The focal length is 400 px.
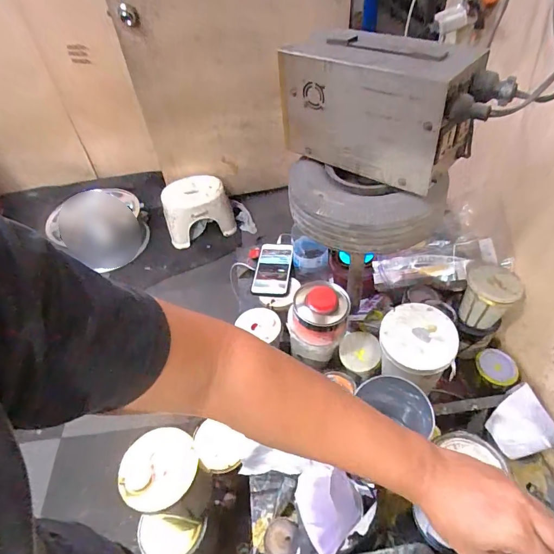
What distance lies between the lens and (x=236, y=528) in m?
1.164

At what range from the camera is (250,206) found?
220.9 centimetres

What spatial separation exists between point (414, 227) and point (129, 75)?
1587 millimetres

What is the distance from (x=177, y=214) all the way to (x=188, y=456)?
4.233 feet

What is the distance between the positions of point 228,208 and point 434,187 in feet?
5.106

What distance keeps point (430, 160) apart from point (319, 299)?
29.6cm

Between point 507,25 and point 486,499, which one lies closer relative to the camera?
point 486,499

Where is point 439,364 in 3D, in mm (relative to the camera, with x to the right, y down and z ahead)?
(234, 126, 578)

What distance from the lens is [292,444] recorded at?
0.394m

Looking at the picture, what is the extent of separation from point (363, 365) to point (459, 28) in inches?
25.09

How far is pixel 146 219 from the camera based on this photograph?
7.058 feet

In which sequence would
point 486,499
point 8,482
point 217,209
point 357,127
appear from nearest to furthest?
point 8,482, point 486,499, point 357,127, point 217,209

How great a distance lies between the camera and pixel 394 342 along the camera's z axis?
1.961 feet

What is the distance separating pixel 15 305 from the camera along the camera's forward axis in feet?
0.706

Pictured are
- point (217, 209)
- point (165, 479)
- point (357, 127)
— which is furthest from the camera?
point (217, 209)

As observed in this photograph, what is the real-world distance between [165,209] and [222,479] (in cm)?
127.8

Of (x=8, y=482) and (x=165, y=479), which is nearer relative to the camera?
(x=8, y=482)

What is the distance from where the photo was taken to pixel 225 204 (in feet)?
6.482

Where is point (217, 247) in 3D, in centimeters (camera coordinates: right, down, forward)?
(-29.7, -15.2, 203.0)

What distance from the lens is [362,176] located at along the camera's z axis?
1.934ft

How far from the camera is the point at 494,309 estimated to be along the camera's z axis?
2.282 feet

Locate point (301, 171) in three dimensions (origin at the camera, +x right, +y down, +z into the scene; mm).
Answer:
(40, -172, 647)

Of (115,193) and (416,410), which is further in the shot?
(115,193)
